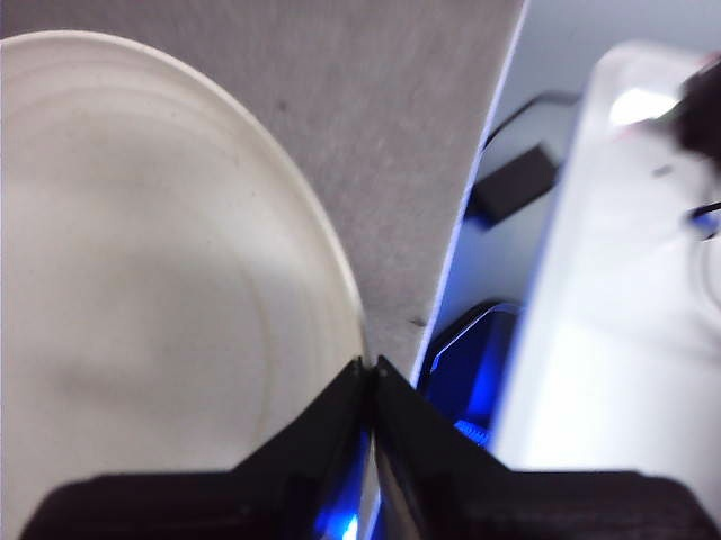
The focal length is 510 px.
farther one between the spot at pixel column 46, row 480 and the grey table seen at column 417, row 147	the grey table seen at column 417, row 147
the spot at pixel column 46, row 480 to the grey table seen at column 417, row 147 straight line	0.24 m
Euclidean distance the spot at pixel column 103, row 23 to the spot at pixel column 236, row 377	0.29 m
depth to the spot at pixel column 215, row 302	0.16 m
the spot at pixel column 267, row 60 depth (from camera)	0.33 m
